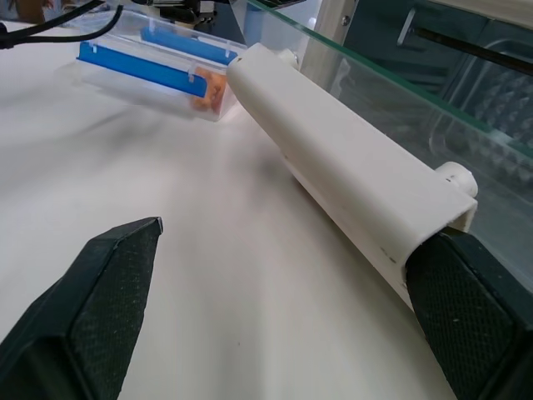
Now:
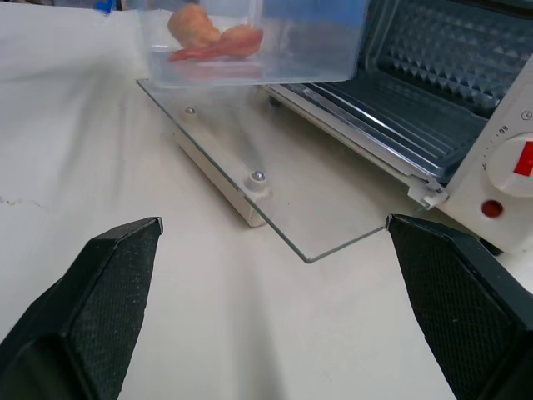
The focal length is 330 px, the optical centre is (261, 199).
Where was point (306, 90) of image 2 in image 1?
hidden
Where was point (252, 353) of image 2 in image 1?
out of view
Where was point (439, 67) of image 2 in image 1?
out of view
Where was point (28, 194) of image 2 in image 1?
out of view
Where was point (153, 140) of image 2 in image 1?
hidden
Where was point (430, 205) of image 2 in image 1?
out of view
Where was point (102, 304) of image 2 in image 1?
on the gripper
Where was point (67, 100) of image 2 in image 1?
[56, 160]
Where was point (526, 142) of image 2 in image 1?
out of view
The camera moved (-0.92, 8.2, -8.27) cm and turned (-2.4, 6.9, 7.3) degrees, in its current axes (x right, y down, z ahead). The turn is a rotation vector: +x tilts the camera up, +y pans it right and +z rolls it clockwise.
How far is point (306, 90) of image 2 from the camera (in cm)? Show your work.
Match in image 1: hidden, so can't triangulate
Depth by eye: about 36.0 cm
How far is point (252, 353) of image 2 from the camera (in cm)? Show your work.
Match in image 1: out of view, so can't triangulate
Depth by eye: about 15.7 cm
